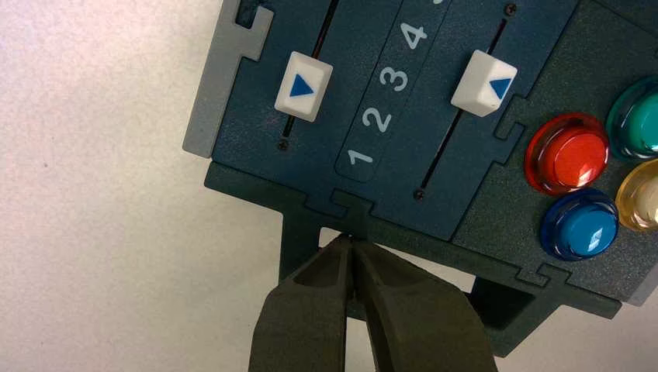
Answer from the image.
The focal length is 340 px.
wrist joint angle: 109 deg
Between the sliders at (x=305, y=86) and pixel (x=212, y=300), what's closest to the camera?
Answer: The sliders at (x=305, y=86).
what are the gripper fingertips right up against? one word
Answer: Board
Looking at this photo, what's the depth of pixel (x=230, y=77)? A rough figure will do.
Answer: 110 mm.
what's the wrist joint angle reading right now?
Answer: The wrist joint angle reads 109 deg.
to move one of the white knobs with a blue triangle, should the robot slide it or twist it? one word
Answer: Slide
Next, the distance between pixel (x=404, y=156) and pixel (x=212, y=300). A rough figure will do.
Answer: 124 mm.
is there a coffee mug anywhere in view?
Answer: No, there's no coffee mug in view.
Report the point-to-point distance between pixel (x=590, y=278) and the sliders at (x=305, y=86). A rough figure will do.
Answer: 155 mm.
